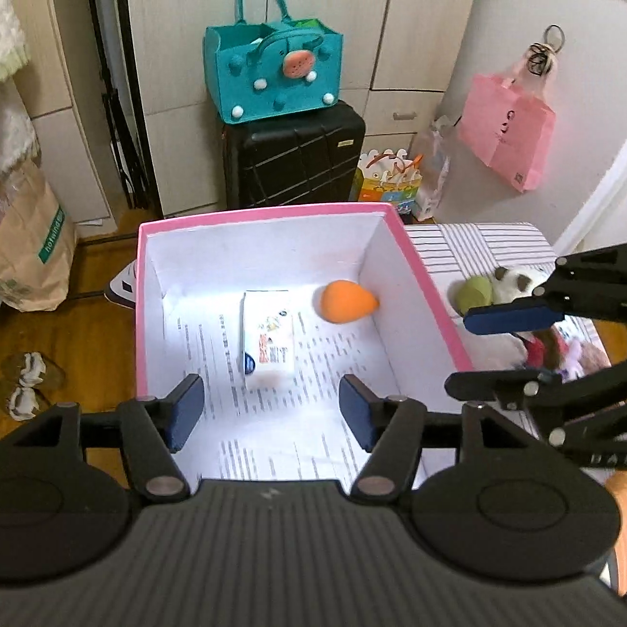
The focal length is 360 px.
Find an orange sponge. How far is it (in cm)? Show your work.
Location: (346, 301)
Endpoints: (320, 301), (378, 301)
Size in pixels = 378 - 320 = 58 px
Physical size ≈ 5.2 cm
Depth = focal length · physical size / size in pixels = 360 · 5.2 / 58 = 32.3 cm
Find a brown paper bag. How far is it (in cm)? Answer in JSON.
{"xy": [24, 262], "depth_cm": 72.4}
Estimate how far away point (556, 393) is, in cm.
10.5
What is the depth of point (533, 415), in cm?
11.2
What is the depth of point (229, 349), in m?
0.31
